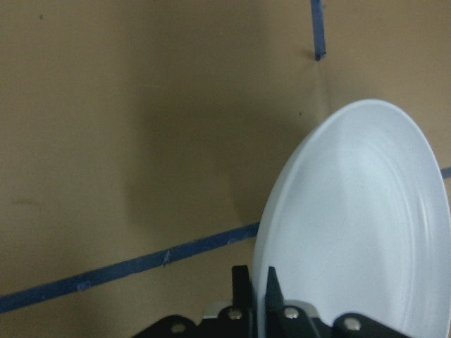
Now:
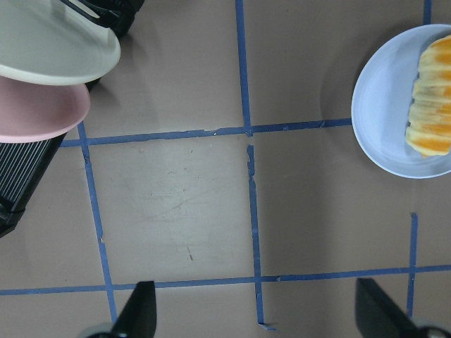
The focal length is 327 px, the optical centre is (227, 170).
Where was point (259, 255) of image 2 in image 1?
out of view
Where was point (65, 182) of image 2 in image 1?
out of view
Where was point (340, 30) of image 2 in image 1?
[173, 64]
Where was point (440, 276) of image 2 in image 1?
out of view
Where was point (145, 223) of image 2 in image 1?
out of view
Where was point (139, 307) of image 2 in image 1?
on the gripper
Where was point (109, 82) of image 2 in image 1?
out of view
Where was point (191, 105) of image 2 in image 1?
out of view
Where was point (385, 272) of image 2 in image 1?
out of view
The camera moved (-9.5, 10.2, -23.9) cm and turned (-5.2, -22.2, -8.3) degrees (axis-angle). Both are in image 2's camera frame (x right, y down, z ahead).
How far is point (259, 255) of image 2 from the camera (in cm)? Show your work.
Match in image 1: out of view, so can't triangulate
Depth ~ 51.5 cm
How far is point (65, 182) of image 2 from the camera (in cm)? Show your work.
Match in image 1: out of view, so can't triangulate
Depth ~ 49.5 cm
